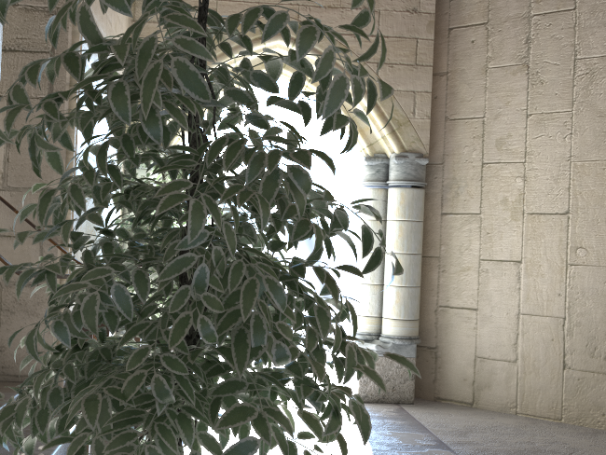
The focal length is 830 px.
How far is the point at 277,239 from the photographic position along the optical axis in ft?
5.62

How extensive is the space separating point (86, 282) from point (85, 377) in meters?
0.23

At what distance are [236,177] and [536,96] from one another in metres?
4.79

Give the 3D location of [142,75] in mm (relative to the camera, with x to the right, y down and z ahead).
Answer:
(-225, -213, 1152)

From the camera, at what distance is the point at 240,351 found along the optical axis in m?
1.19

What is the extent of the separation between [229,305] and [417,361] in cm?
503

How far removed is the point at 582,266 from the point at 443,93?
1608 millimetres

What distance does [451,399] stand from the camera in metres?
5.91

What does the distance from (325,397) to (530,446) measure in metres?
3.65

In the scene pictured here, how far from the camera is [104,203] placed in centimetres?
130

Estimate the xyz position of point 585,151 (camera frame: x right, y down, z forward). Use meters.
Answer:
(1.82, -0.49, 5.42)

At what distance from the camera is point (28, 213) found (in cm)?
151

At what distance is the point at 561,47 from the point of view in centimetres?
556

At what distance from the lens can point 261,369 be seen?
148 cm

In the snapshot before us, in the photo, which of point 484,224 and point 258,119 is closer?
point 258,119

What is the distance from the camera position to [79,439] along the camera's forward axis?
4.16 feet

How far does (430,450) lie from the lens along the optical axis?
4.42m

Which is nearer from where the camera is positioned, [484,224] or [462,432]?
[462,432]

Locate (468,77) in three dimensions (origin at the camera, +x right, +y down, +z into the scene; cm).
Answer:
(118, -107, 597)

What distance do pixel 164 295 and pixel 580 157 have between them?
4.67 m

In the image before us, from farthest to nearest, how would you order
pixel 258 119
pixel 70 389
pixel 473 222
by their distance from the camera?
pixel 473 222 → pixel 258 119 → pixel 70 389

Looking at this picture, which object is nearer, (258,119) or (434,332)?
(258,119)

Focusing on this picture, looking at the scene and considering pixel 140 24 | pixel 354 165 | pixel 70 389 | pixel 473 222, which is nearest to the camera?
pixel 140 24
